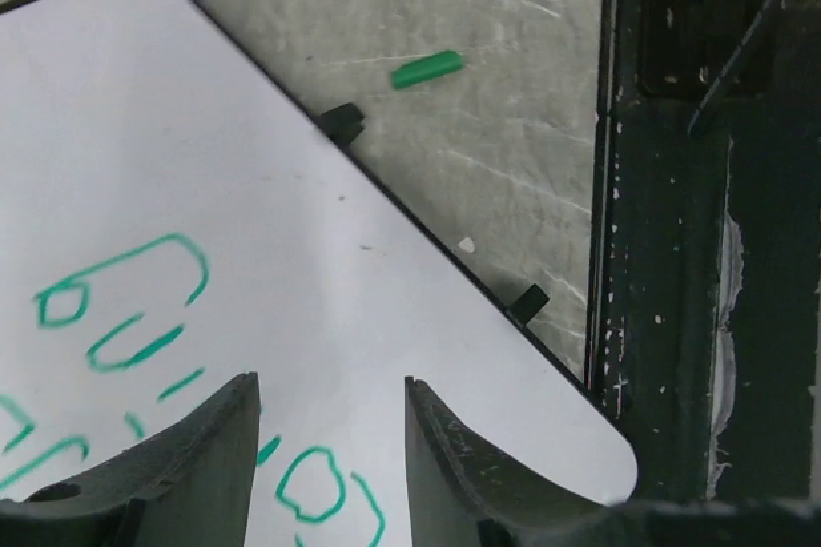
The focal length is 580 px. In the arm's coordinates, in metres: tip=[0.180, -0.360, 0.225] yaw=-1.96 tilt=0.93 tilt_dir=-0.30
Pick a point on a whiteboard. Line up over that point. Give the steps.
Whiteboard: pixel (93, 233)
Where the gripper would land: (379, 367)
Offset right in the image ~ -0.129 m
Offset up in the image ~ 0.062 m
Image right, in the arm's axes = (cos(yaw), sin(yaw)) = (cos(-1.96), sin(-1.96)) = (-0.379, -0.925)
Image up, in the arm's axes = (-sin(yaw), cos(yaw)) = (0.925, -0.379)
Move = offset right * image right + offset up * image up = -0.129 * (-0.379, -0.925) + 0.062 * (0.925, -0.379) = (0.106, 0.096) m
New position = tip + move = (0.180, -0.360) + (0.106, 0.096) = (0.286, -0.264) m
Distance to move = sqrt(0.106**2 + 0.096**2) = 0.143 m
Lined up before the move (within 0.02 m)? 0.143 >= 0.02, so no
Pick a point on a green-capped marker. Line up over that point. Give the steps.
Green-capped marker: pixel (442, 63)
Where the gripper would land: (379, 367)
Offset right in the image ~ 0.032 m
Offset up in the image ~ 0.180 m
Image right, in the arm's axes = (cos(yaw), sin(yaw)) = (cos(-1.96), sin(-1.96)) = (-0.379, -0.925)
Image up, in the arm's axes = (-sin(yaw), cos(yaw)) = (0.925, -0.379)
Move = offset right * image right + offset up * image up = 0.032 * (-0.379, -0.925) + 0.180 * (0.925, -0.379) = (0.154, -0.098) m
New position = tip + move = (0.180, -0.360) + (0.154, -0.098) = (0.334, -0.458) m
Distance to move = sqrt(0.154**2 + (-0.098)**2) = 0.183 m
Lined up before the move (within 0.02 m)? 0.183 >= 0.02, so no
